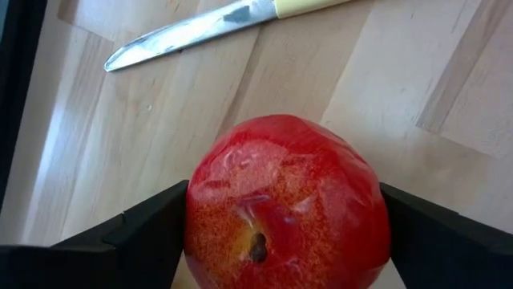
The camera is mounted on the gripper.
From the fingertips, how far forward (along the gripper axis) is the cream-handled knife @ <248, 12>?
The cream-handled knife @ <248, 12>: 2.1 inches.
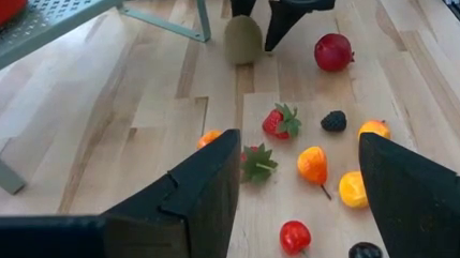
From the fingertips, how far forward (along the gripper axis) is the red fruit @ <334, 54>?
The red fruit @ <334, 54>: 12.4 inches.
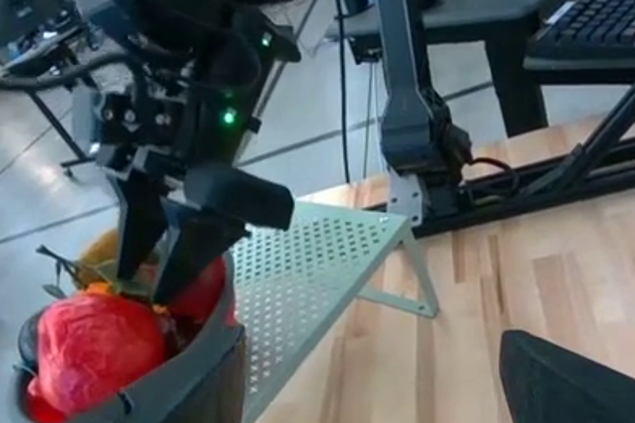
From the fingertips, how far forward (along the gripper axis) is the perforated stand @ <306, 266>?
The perforated stand @ <306, 266>: 14.8 inches.
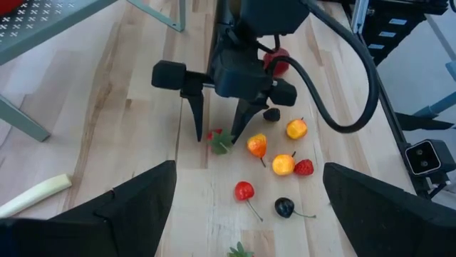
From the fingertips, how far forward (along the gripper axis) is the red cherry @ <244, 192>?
The red cherry @ <244, 192>: 6.1 inches.
